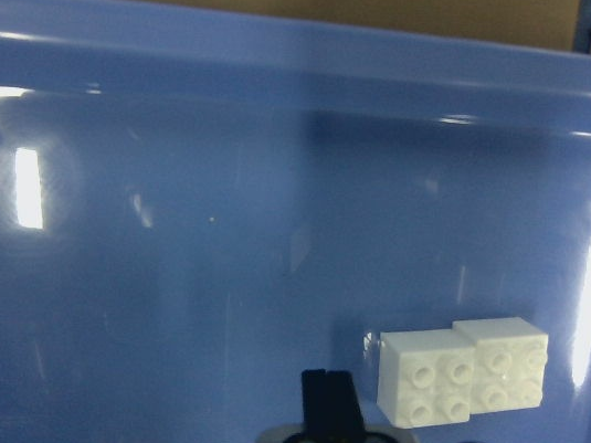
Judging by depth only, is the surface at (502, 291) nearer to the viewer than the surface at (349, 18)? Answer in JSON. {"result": false}
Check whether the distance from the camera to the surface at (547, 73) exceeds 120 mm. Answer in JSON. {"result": true}
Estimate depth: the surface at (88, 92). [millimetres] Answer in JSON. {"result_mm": 164}
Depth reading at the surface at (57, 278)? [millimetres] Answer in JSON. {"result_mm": 177}
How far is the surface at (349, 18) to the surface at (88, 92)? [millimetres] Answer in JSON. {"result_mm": 93}
